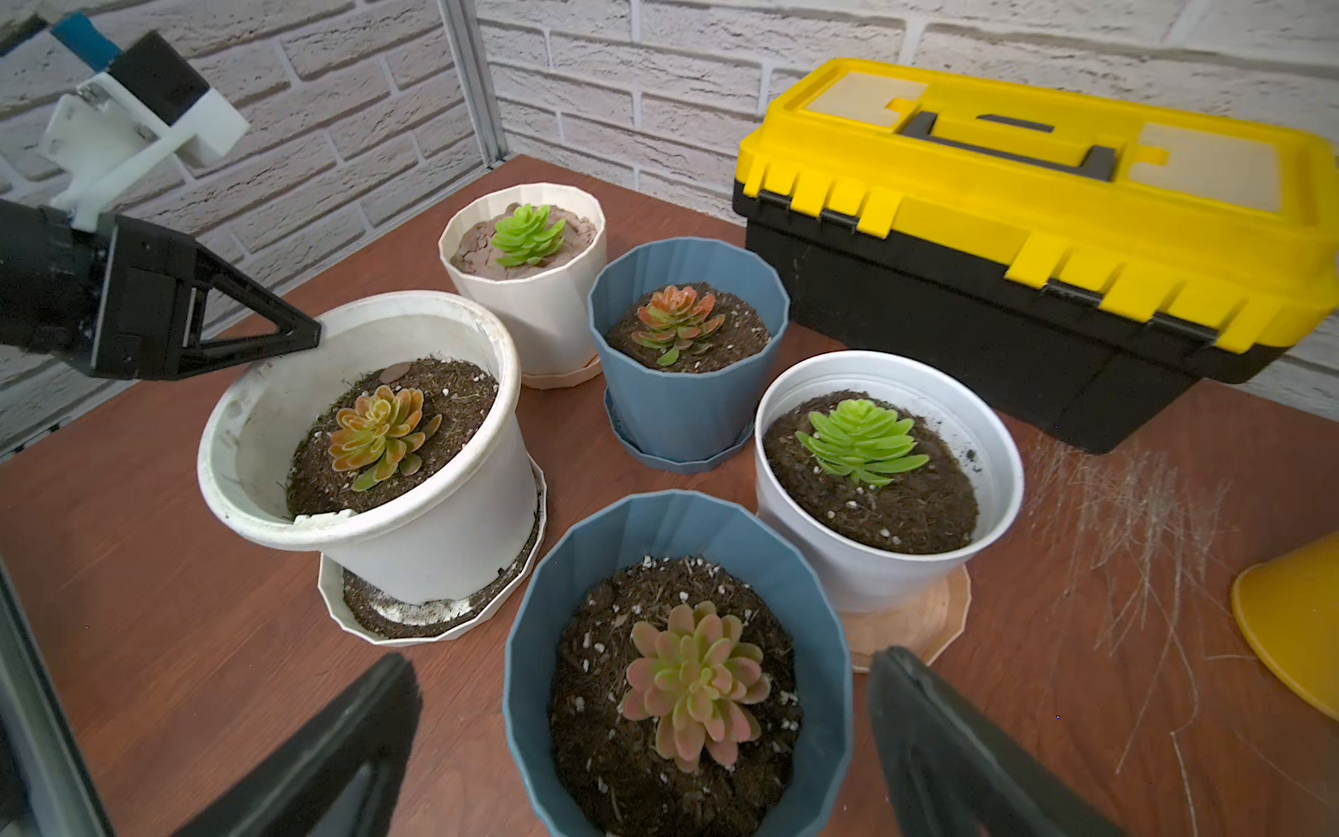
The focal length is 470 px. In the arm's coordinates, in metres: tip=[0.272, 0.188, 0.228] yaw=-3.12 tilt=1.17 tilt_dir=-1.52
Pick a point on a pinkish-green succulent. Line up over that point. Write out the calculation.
Pinkish-green succulent: pixel (694, 675)
Going straight down, the gripper lands at: (667, 760)
Gap right in the picture ≈ 0.013 m
Gap up in the picture ≈ 0.028 m
Picture right, in the arm's axes = (cos(yaw), sin(yaw)) = (cos(-3.12), sin(-3.12)) = (-1.000, -0.022)
Picture up, in the arm's axes = (-sin(yaw), cos(yaw)) = (0.022, -1.000)
Move = gap right * picture right + gap up * picture up = 0.013 * (-1.000, -0.022) + 0.028 * (0.022, -1.000) = (-0.012, -0.028) m
Goal = tip + move = (0.272, 0.188) + (-0.012, -0.028) = (0.260, 0.160) m
Length of the move = sqrt((-0.012)^2 + (-0.028)^2) = 0.030 m
Already lined up (within 0.02 m)? 0.030 >= 0.02, so no
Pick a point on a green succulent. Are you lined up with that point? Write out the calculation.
Green succulent: pixel (858, 443)
Going straight down, the gripper lands at: (667, 760)
Gap right in the picture ≈ 0.110 m
Gap up in the picture ≈ 0.137 m
Picture right, in the arm's axes = (cos(yaw), sin(yaw)) = (cos(-3.12), sin(-3.12)) = (-1.000, -0.022)
Picture up, in the arm's axes = (-sin(yaw), cos(yaw)) = (0.022, -1.000)
Move = gap right * picture right + gap up * picture up = 0.110 * (-1.000, -0.022) + 0.137 * (0.022, -1.000) = (-0.107, -0.139) m
Goal = tip + move = (0.272, 0.188) + (-0.107, -0.139) = (0.165, 0.049) m
Length of the move = sqrt((-0.107)^2 + (-0.139)^2) = 0.175 m
Lined up (within 0.02 m)? 0.175 >= 0.02, so no
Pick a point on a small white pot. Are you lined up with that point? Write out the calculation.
Small white pot: pixel (872, 579)
Going straight down, the gripper lands at: (667, 760)
Gap right in the picture ≈ 0.102 m
Gap up in the picture ≈ 0.069 m
Picture right, in the arm's axes = (cos(yaw), sin(yaw)) = (cos(-3.12), sin(-3.12)) = (-1.000, -0.022)
Picture up, in the arm's axes = (-sin(yaw), cos(yaw)) = (0.022, -1.000)
Move = gap right * picture right + gap up * picture up = 0.102 * (-1.000, -0.022) + 0.069 * (0.022, -1.000) = (-0.100, -0.071) m
Goal = tip + move = (0.272, 0.188) + (-0.100, -0.071) = (0.172, 0.117) m
Length of the move = sqrt((-0.100)^2 + (-0.071)^2) = 0.123 m
Lined up (within 0.02 m)? 0.123 >= 0.02, so no
